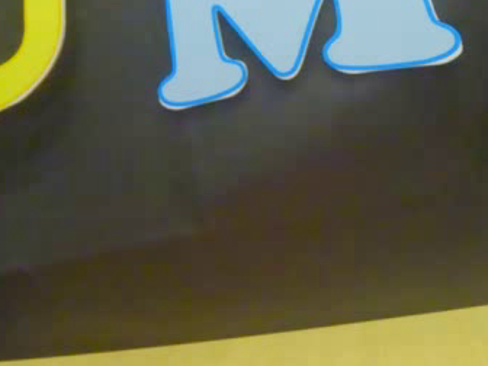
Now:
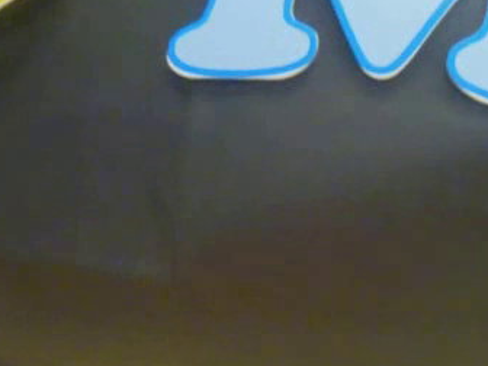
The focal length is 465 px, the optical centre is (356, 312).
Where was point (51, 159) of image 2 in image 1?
[104, 181]
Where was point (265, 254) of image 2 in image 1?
[258, 204]
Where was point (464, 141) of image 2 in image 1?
[351, 99]
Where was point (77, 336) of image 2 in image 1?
[151, 295]
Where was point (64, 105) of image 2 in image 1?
[102, 146]
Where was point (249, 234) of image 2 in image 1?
[244, 194]
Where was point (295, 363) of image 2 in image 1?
[302, 274]
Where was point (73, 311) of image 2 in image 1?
[144, 277]
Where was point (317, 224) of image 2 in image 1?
[283, 176]
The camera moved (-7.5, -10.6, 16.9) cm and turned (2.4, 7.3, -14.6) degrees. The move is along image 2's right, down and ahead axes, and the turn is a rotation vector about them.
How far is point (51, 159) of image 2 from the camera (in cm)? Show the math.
Same point in image 1: (104, 181)
Lens distortion: too large to triangulate
Depth ≈ 29.4 cm
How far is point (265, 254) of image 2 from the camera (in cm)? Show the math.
Same point in image 1: (258, 204)
Lens distortion: too large to triangulate
Depth ≈ 34.7 cm
